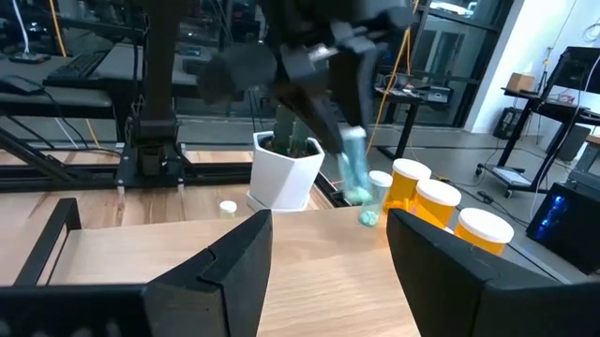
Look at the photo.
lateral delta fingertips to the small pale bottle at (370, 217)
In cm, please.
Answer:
Right by 6.3 cm
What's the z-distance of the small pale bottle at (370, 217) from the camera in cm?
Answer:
35.2 cm
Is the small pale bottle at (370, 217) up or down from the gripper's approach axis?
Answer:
Down
